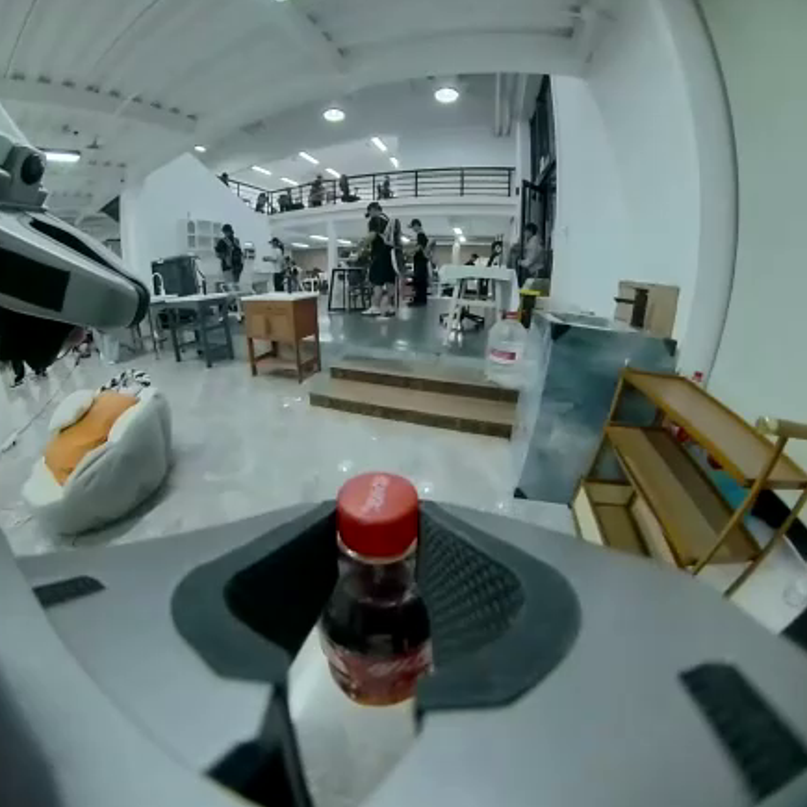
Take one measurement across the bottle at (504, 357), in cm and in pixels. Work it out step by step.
Real size ≈ 52.7 cm
Edge pixels: (502, 384), (509, 312)
Size in the image = √((509 - 502)² + (384 - 312)²) = 72 px
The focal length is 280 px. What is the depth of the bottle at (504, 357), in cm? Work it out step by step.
Distance = focal length × real size / size in the image = 280 × 52.7 / 72 = 204.9 cm
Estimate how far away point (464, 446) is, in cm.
160.0
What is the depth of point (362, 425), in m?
1.82
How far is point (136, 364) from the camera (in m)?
2.99
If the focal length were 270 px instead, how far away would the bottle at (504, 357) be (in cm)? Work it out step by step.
Distance = focal length × real size / size in the image = 270 × 52.7 / 72 = 197.6 cm
